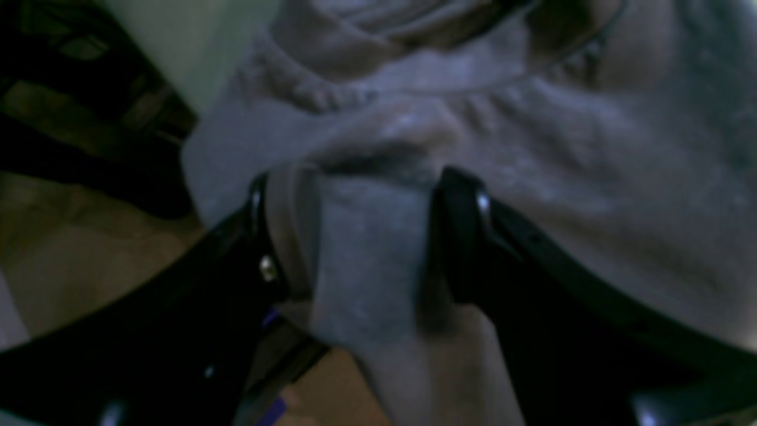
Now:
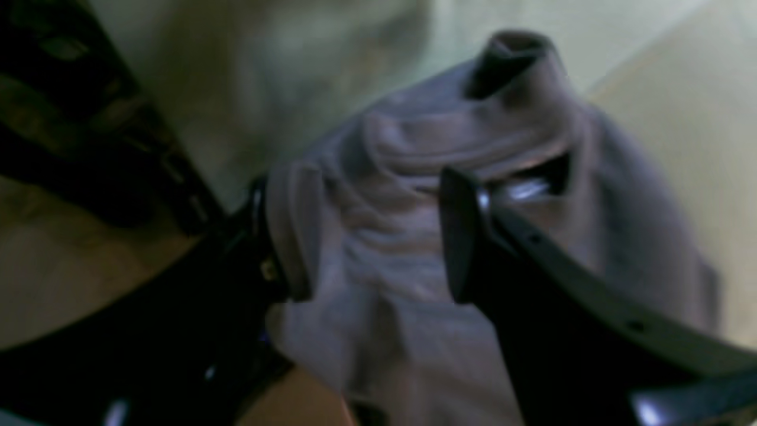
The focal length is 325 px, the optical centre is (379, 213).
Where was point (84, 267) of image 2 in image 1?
[138, 258]
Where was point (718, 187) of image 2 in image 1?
out of view
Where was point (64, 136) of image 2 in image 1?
[101, 136]
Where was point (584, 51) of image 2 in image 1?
out of view
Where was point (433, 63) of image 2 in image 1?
out of view
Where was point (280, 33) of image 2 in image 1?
out of view
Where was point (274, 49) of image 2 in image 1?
out of view
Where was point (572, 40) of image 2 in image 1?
out of view
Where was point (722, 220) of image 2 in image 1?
out of view
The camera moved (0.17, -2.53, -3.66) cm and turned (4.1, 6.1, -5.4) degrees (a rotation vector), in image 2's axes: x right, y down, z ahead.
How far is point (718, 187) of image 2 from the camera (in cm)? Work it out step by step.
Same point in image 1: out of view, so can't triangulate
Depth by eye ≈ 21.0 cm
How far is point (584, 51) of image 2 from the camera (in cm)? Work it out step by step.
Same point in image 1: out of view, so can't triangulate
Depth by eye ≈ 21.6 cm
